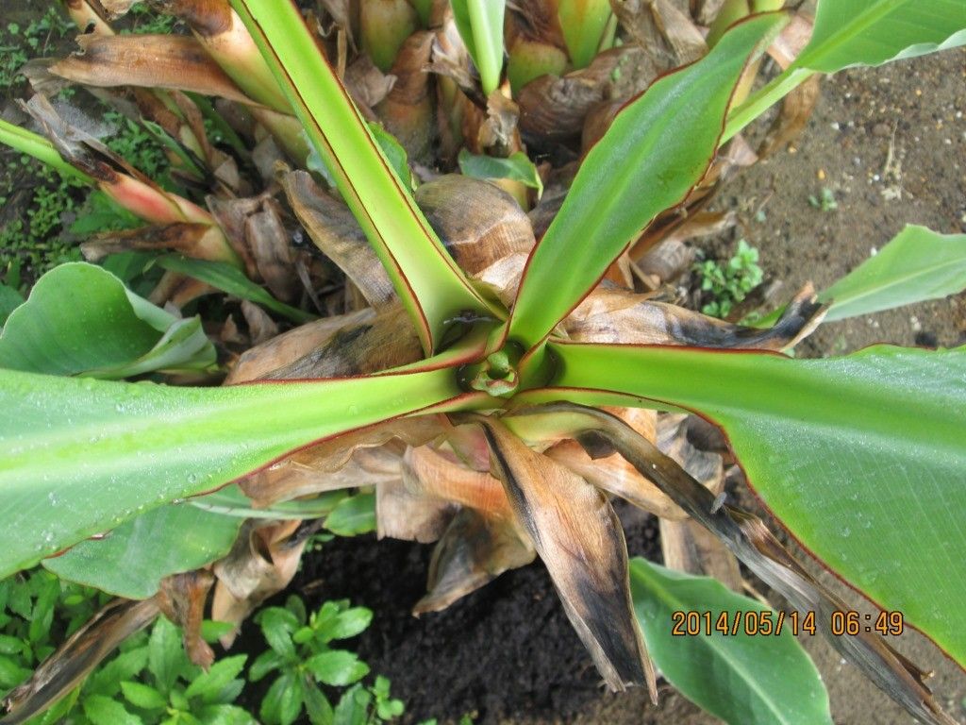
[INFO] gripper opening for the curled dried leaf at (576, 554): 7 cm
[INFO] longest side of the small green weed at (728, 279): 14 cm
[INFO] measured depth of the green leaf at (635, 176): 81 cm
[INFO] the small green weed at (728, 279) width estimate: 9 cm
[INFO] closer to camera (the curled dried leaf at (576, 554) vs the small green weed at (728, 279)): the curled dried leaf
